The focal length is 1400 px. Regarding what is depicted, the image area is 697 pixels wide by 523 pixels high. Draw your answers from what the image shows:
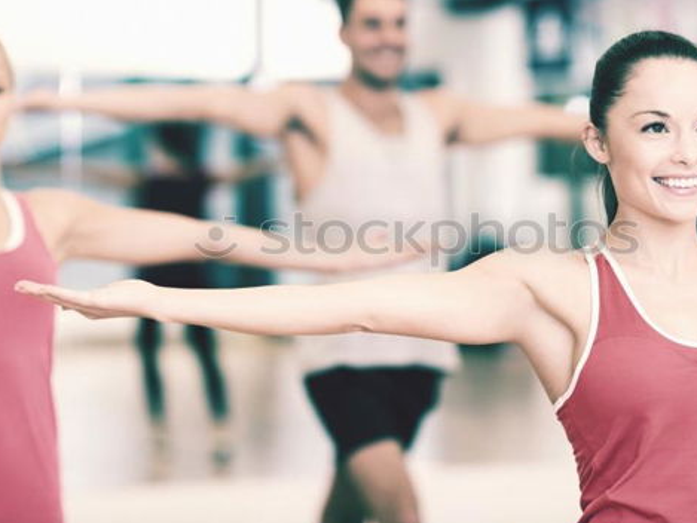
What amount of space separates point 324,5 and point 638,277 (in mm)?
3016

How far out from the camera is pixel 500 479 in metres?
5.27

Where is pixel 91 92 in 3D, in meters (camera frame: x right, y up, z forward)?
(-0.78, 0.51, 4.27)

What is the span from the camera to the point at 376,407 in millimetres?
3893

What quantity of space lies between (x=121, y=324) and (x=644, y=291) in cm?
381

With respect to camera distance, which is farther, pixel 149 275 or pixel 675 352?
pixel 149 275

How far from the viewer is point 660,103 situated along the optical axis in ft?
7.22

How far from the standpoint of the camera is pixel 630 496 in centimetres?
212

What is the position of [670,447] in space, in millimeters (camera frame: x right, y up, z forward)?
(489, -283, 2103)

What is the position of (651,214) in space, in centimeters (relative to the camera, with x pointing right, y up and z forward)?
(49, 8, 225)

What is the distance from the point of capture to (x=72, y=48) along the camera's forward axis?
5003 millimetres

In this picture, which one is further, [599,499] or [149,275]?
[149,275]

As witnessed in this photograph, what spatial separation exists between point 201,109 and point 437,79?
3.72 feet

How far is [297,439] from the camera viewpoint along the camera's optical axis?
5.79m

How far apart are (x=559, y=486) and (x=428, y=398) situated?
1403 millimetres

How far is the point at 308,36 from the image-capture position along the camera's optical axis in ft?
16.8

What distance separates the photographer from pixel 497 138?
15.2 feet

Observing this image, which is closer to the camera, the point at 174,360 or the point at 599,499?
the point at 599,499

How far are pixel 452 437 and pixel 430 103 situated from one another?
70.4 inches

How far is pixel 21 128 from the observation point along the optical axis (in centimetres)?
497

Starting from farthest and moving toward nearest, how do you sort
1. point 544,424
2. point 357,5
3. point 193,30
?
point 544,424 → point 193,30 → point 357,5

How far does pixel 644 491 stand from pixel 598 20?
3471 mm

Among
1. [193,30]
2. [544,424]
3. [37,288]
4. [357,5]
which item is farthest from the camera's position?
[544,424]
